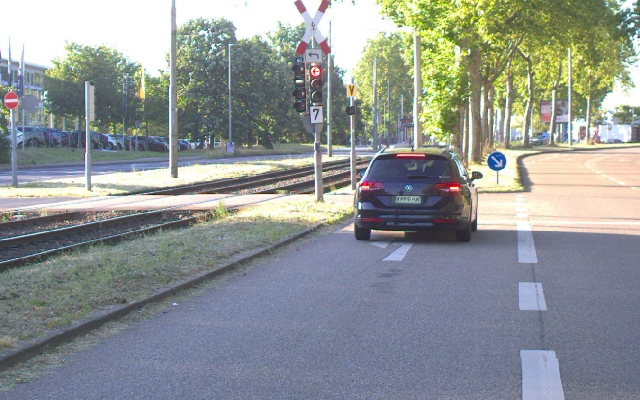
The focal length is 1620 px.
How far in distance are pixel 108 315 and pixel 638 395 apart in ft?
16.3

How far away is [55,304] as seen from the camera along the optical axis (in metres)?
13.3

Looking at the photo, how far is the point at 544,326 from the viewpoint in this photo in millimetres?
13711

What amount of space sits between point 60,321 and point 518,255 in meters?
10.7

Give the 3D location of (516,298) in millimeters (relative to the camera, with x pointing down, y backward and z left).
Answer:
(974, -16297, -1954)

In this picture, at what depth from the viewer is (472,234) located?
24697 millimetres

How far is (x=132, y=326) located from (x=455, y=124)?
155ft

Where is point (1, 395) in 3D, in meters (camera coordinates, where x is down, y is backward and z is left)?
(1.17, -9.73, 1.91)

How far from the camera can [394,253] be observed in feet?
73.9

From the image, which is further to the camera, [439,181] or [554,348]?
[439,181]

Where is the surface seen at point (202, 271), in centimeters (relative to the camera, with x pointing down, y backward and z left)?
(77, -1756, 128)

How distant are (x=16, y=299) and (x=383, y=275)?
19.3 ft

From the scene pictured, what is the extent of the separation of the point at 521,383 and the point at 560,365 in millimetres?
958

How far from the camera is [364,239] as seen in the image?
25312 mm

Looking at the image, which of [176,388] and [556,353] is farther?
[556,353]

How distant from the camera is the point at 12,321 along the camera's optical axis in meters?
12.1

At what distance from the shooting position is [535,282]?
18.2 metres

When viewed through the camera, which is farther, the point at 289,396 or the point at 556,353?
the point at 556,353

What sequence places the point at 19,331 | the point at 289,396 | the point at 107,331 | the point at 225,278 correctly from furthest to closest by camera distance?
1. the point at 225,278
2. the point at 107,331
3. the point at 19,331
4. the point at 289,396

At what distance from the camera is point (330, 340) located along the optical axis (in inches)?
497

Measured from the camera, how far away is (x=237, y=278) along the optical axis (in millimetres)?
18209

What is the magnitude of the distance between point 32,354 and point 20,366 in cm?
23

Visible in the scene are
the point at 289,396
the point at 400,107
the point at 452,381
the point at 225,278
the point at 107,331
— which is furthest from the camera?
the point at 400,107
